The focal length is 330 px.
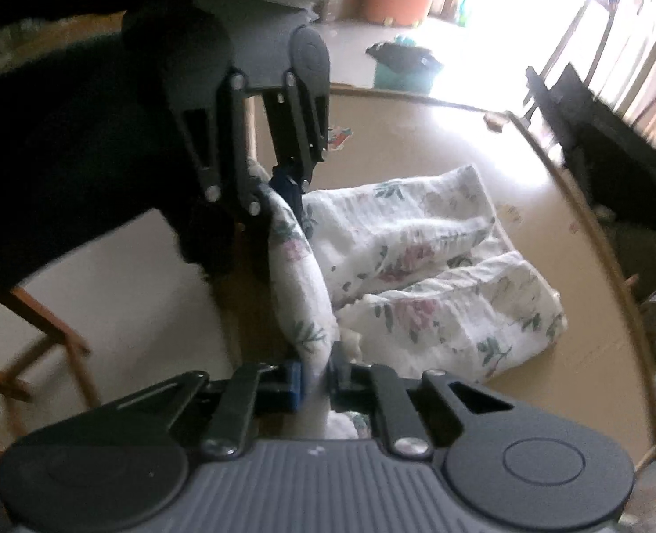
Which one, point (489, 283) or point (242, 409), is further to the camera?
point (489, 283)

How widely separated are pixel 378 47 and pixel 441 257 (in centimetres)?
103.8

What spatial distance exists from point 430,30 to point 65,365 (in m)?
2.755

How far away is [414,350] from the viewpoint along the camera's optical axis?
16.9cm

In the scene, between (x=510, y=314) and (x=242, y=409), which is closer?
(x=242, y=409)

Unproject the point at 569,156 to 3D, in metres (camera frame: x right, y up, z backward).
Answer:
(0.571, 0.261, -0.584)

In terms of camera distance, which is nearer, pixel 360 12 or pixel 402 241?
pixel 402 241

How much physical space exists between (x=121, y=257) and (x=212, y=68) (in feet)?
2.403

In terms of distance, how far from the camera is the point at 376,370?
100 mm

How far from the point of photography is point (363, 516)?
37mm

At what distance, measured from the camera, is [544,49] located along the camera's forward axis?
5.714 ft

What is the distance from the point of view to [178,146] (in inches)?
4.41

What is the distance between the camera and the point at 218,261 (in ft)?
0.512

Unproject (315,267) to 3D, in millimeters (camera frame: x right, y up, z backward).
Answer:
(-6, -1, -158)

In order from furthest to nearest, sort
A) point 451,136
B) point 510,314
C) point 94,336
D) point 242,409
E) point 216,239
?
point 94,336 > point 451,136 > point 510,314 > point 216,239 > point 242,409

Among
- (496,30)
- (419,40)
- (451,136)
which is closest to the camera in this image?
(451,136)

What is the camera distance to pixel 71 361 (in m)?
0.428

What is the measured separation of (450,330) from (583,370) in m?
0.158

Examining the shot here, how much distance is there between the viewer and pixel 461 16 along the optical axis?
2143 millimetres

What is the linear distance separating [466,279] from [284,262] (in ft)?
0.390

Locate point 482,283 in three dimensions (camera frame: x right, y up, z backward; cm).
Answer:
(10.1, -1.0, -19.6)

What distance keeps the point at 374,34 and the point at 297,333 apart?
6.913 ft

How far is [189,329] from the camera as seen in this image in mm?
624
